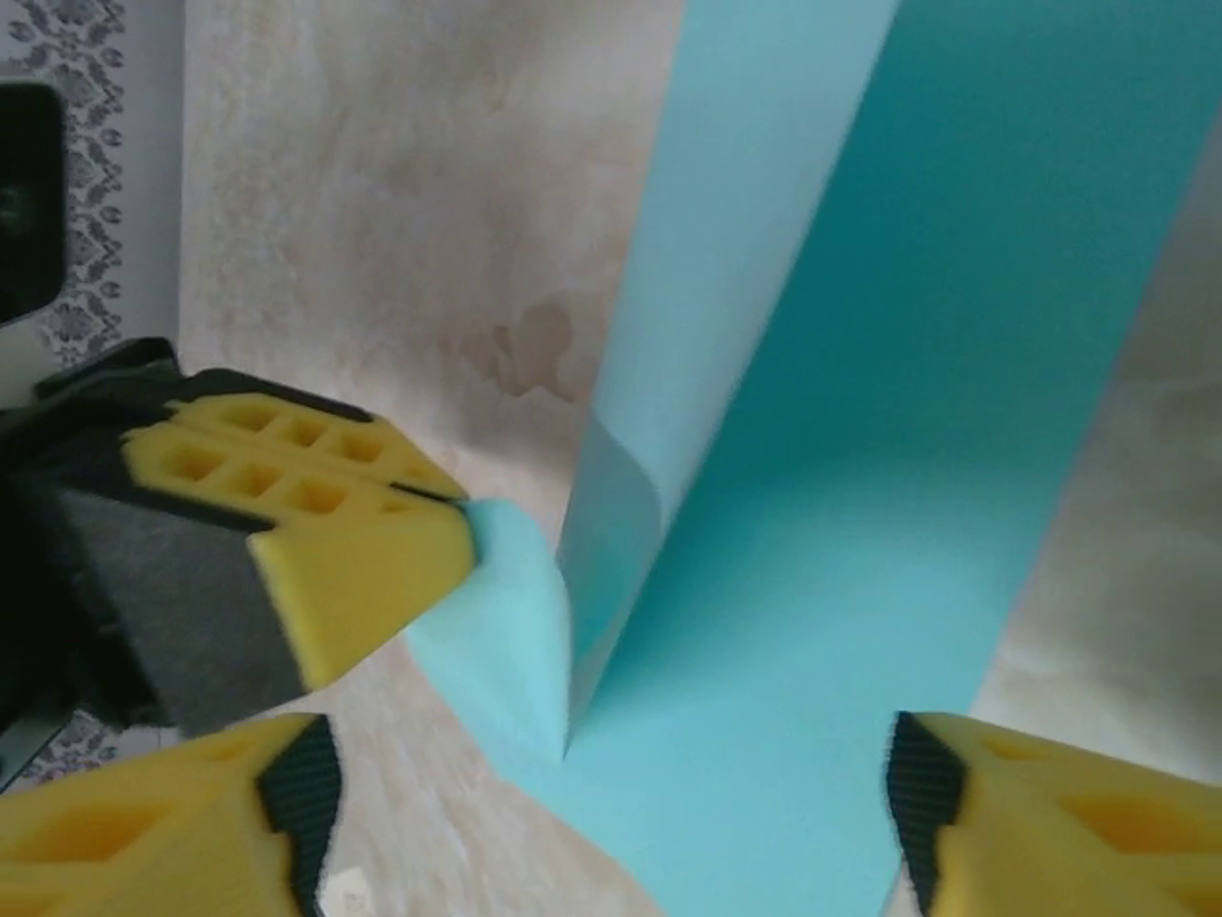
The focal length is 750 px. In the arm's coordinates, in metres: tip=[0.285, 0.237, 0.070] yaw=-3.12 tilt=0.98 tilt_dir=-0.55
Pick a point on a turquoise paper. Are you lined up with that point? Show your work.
Turquoise paper: pixel (842, 568)
Going straight down, the gripper lands at: (881, 672)
Offset right in the image ~ -0.007 m
Offset up in the image ~ 0.017 m
Image right, in the arm's axes = (cos(yaw), sin(yaw)) = (cos(-3.12), sin(-3.12)) = (-1.000, -0.022)
Image up, in the arm's axes = (-sin(yaw), cos(yaw)) = (0.022, -1.000)
Move = offset right * image right + offset up * image up = -0.007 * (-1.000, -0.022) + 0.017 * (0.022, -1.000) = (0.007, -0.017) m
Target = tip + move = (0.285, 0.237) + (0.007, -0.017) = (0.292, 0.220) m
Distance to move = sqrt(0.007**2 + (-0.017)**2) = 0.018 m
Lined up (within 0.02 m)? 0.018 < 0.02, so yes
